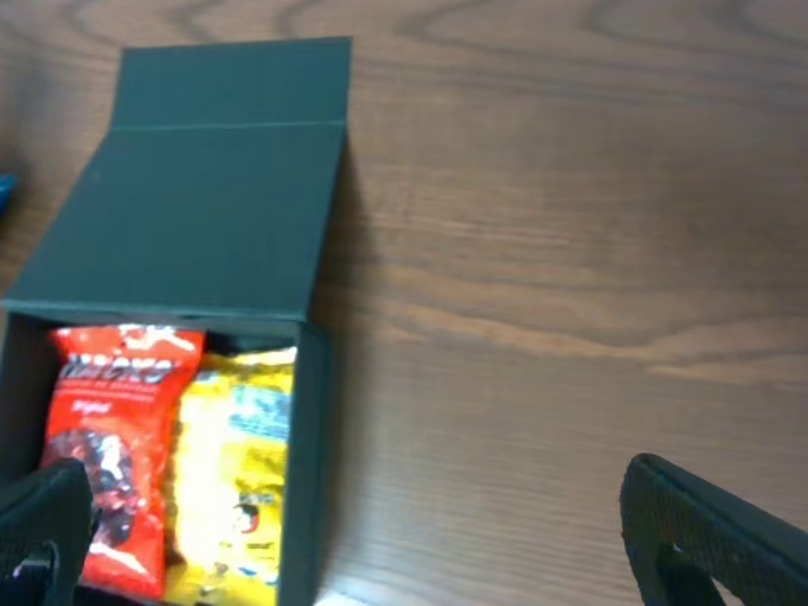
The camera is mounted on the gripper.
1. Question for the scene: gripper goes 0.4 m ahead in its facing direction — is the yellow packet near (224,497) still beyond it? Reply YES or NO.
NO
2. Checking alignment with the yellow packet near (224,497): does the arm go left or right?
left
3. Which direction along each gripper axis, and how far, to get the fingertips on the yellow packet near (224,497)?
left: 0.077 m / down: 0.177 m / forward: 0.181 m
